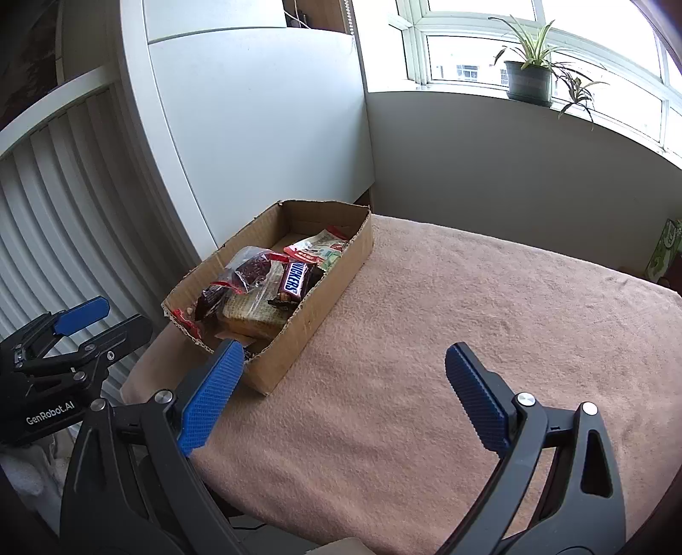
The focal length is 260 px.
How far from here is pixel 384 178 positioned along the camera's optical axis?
85.3 cm

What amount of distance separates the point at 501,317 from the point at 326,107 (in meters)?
0.585

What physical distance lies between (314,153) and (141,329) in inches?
21.37

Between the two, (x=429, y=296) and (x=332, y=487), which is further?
(x=429, y=296)

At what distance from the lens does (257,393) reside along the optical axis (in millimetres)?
228

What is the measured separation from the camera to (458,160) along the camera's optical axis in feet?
2.243

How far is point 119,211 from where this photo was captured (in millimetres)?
325

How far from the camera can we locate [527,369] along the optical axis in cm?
19.8

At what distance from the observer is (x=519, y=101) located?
475 mm

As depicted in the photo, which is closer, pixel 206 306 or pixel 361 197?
pixel 206 306

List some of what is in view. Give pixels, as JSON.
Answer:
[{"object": "table", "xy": [469, 342]}]

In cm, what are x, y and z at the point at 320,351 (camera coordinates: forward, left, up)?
(25.7, 2.2, -8.2)

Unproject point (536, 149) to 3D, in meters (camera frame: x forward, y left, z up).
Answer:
(0.527, -0.542, 0.337)

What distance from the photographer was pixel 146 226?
0.378 meters

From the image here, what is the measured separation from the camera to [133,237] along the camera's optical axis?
1.185 ft

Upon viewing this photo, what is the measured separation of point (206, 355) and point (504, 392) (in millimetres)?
296

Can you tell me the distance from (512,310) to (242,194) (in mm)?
444

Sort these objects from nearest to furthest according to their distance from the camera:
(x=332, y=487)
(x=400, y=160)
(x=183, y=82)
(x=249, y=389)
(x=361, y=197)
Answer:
1. (x=332, y=487)
2. (x=249, y=389)
3. (x=183, y=82)
4. (x=400, y=160)
5. (x=361, y=197)
